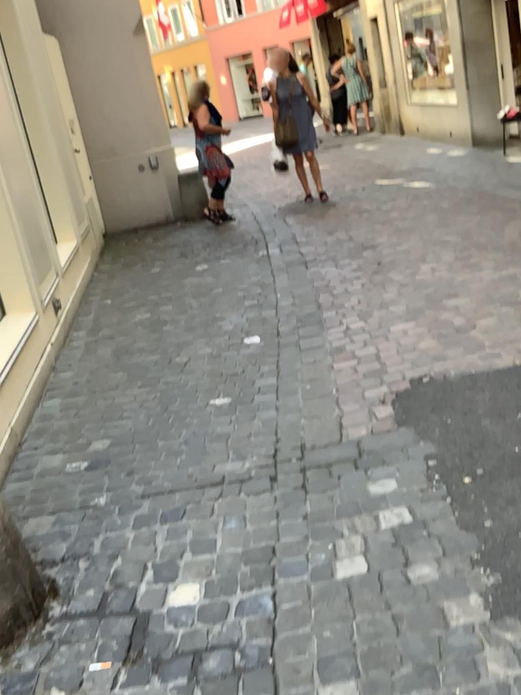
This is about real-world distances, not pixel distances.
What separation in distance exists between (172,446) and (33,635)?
1.15m

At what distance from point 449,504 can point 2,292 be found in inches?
105

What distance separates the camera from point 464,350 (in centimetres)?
374

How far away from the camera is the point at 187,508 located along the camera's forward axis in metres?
2.84

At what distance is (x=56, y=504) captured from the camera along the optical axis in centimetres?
304

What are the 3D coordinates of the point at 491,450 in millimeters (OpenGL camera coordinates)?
(789, -352, -2799)

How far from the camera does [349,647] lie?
2038 mm

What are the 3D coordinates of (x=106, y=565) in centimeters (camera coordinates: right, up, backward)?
(-47, -67, -259)

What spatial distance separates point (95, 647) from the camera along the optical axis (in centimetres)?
222

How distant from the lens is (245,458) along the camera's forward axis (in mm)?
3150

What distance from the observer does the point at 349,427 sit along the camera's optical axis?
3248 mm

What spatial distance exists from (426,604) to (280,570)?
18.4 inches

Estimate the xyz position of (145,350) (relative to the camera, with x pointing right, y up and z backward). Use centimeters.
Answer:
(-65, -2, -470)

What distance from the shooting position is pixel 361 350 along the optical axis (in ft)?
13.3

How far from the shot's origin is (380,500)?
2659 mm
